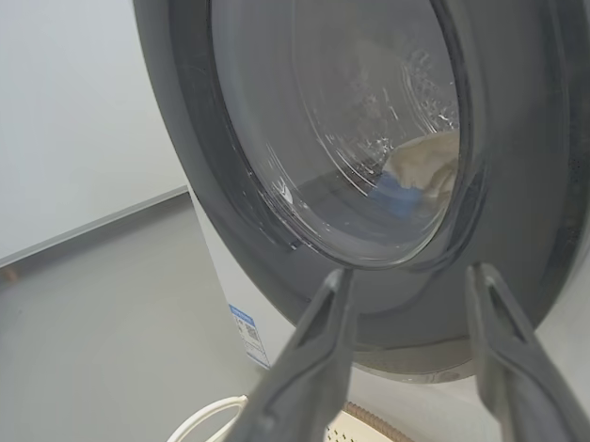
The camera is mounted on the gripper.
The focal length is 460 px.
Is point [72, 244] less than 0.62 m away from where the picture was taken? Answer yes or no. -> no
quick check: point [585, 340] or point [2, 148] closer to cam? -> point [585, 340]
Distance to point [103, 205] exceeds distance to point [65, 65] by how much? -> approximately 0.20 m
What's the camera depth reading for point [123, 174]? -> approximately 1.37 m
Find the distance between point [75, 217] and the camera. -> approximately 1.35 m
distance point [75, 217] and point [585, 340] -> approximately 1.30 m
